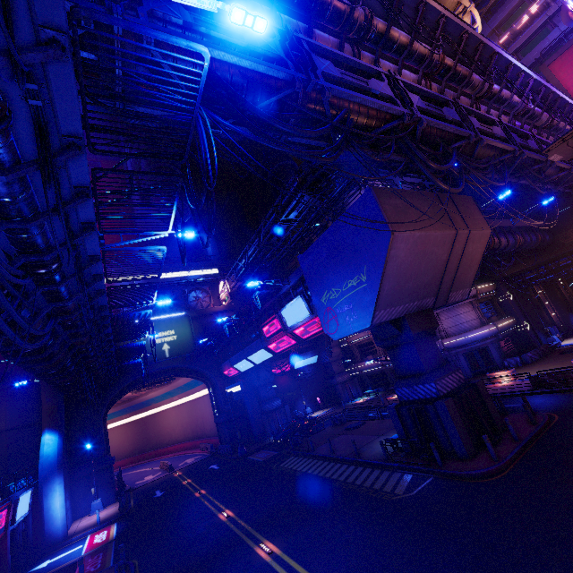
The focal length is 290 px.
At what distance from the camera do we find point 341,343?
154ft

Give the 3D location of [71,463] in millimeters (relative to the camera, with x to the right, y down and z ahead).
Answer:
(-21537, 17686, 28656)

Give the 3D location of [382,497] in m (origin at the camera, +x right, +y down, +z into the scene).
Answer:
(4.48, 9.81, 13.34)

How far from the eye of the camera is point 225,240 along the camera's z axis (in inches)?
2589

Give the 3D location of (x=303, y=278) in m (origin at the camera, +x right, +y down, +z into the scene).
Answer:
(1.28, -0.56, 20.95)

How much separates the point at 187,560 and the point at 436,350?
1684 cm

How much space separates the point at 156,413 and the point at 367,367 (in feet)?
134

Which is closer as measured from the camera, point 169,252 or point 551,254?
point 551,254

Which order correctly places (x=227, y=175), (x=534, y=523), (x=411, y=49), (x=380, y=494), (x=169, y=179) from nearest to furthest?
(x=534, y=523) < (x=411, y=49) < (x=380, y=494) < (x=169, y=179) < (x=227, y=175)

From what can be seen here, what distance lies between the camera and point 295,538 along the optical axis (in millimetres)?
12383

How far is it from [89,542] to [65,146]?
27237 mm

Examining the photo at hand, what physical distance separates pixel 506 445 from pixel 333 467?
398 inches

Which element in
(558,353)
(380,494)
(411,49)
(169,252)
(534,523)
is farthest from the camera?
(169,252)

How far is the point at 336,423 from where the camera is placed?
29969 millimetres

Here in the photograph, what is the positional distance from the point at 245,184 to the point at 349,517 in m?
65.5

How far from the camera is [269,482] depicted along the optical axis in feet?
66.8

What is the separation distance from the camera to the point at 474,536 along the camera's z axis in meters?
9.16

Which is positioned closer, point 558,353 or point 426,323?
point 426,323

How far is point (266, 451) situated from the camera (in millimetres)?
29750

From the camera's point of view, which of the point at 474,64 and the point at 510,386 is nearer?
the point at 474,64

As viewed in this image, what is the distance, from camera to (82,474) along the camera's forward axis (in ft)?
92.5

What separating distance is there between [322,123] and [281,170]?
2031 inches

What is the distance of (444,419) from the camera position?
14.5 meters
